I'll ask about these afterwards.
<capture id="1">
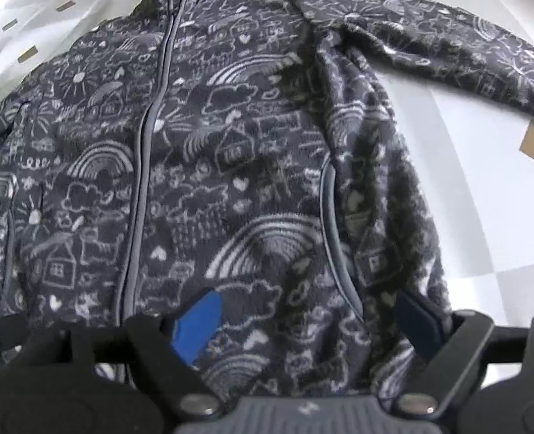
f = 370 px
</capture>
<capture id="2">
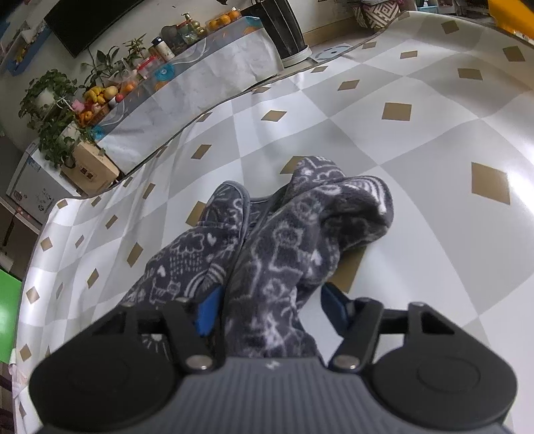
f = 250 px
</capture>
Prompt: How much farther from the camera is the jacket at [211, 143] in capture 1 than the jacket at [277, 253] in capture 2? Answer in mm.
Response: 133 millimetres

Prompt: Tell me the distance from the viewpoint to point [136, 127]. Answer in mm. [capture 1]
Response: 292 millimetres

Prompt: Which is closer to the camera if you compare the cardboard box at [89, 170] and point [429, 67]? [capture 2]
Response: point [429, 67]

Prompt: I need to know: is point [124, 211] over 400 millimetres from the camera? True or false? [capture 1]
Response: false

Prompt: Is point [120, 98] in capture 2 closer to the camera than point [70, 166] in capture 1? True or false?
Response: false

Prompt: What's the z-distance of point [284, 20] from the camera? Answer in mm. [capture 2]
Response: 1035 millimetres

